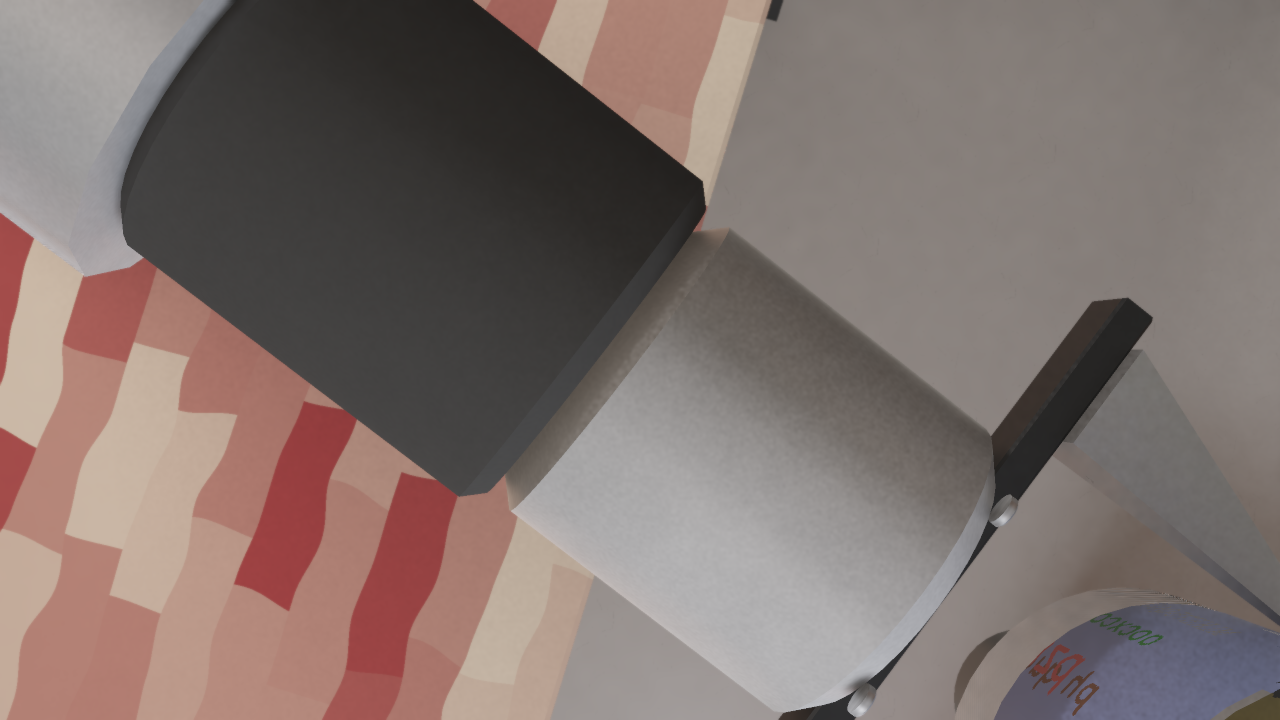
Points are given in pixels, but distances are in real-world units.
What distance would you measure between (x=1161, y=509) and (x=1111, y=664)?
25 mm

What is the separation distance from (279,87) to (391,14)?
0.019 metres

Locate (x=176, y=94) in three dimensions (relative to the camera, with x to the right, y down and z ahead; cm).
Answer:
(-6.1, -3.5, 18.5)

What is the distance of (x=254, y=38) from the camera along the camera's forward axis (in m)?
0.184

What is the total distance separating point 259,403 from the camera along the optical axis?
1.836 feet

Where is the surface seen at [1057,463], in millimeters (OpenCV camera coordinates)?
(441, 109, 1489)

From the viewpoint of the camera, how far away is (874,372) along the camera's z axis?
204 millimetres

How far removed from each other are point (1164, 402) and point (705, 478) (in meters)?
0.076

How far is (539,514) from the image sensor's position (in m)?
0.204

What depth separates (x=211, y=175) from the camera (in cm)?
18.7

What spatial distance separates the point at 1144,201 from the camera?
1.510 meters

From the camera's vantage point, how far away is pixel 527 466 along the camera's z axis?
20.2 cm

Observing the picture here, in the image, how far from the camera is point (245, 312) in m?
0.199

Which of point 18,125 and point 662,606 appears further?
point 662,606

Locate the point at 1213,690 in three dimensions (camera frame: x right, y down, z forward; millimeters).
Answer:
(79, 45, 194)

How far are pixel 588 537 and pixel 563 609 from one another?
1.183ft

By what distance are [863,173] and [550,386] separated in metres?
1.361

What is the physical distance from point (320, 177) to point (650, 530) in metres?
0.065

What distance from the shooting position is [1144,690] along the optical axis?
0.206 meters
